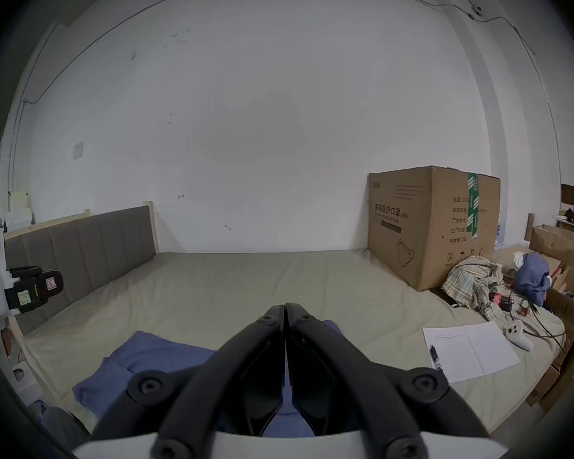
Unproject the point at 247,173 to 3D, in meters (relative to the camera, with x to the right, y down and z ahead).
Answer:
(-0.244, -0.350, 1.155)

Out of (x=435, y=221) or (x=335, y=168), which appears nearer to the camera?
(x=435, y=221)

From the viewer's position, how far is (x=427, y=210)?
0.601 metres

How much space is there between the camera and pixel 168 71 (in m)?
0.974

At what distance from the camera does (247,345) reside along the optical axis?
68 millimetres

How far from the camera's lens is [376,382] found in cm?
4.3

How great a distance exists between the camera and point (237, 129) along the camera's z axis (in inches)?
43.03

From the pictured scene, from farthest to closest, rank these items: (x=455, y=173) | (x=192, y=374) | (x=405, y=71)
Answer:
(x=405, y=71)
(x=455, y=173)
(x=192, y=374)

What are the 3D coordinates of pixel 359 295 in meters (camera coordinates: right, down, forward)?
(0.273, 0.254, 0.679)

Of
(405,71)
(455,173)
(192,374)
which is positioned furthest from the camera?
(405,71)

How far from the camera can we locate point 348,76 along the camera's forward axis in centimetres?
97.4

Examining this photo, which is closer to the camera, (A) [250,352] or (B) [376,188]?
(A) [250,352]

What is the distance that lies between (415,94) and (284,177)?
3.792 ft

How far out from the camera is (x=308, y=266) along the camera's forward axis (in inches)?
38.93

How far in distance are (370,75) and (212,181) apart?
1.304 metres

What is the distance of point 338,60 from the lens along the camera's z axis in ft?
3.101

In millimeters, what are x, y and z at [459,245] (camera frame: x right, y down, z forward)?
(727, 75, 600)

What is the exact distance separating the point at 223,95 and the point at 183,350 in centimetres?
137.2

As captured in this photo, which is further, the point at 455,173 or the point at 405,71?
the point at 405,71

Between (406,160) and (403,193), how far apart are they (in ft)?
1.694

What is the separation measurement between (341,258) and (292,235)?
346 mm

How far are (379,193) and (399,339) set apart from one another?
2.671ft

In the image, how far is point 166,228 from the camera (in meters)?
1.237
